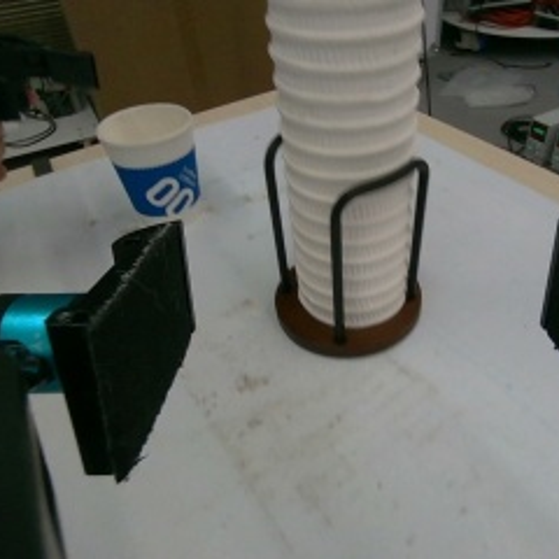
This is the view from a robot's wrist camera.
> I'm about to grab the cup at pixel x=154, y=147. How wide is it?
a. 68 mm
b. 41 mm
a
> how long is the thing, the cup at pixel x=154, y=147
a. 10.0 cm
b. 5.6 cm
a
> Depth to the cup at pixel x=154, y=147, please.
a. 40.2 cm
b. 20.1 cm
a
